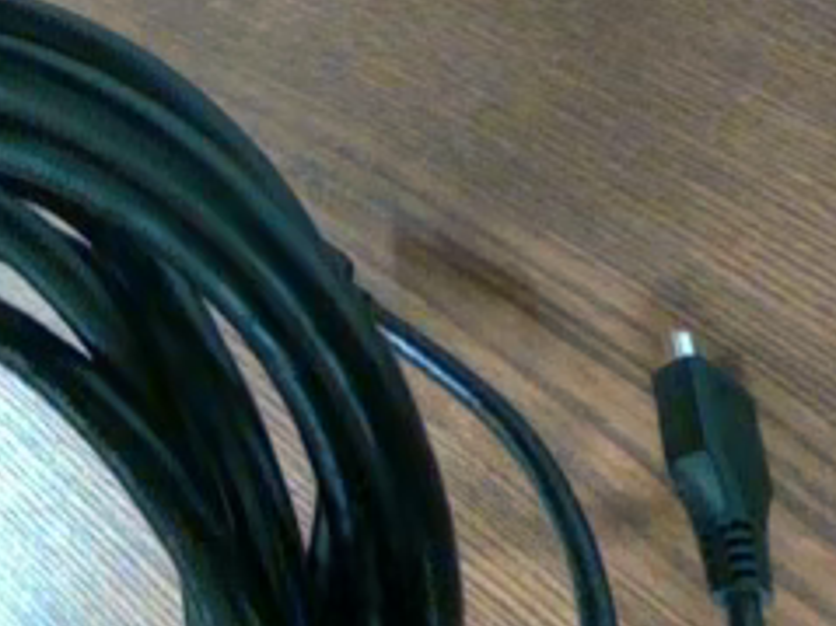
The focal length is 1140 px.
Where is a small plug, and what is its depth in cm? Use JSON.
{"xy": [708, 414], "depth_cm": 20.2}
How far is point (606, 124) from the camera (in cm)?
22.8
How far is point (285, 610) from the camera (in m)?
0.101
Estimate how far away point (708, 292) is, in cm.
21.6
